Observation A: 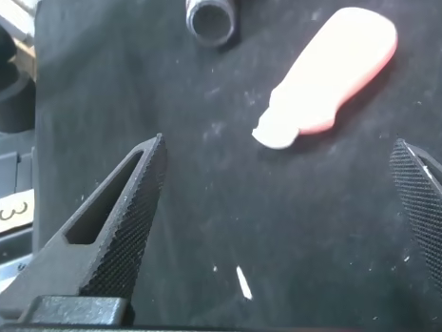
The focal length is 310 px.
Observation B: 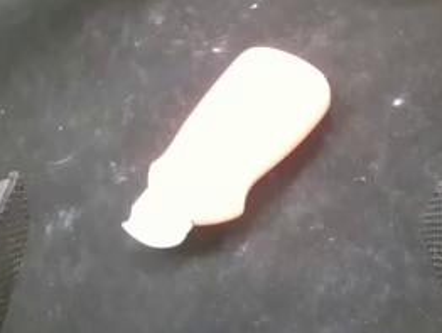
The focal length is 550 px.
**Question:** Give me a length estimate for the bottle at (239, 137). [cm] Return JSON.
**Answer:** {"value_cm": 11.8}

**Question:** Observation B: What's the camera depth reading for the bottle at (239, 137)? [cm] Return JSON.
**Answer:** {"value_cm": 26.3}

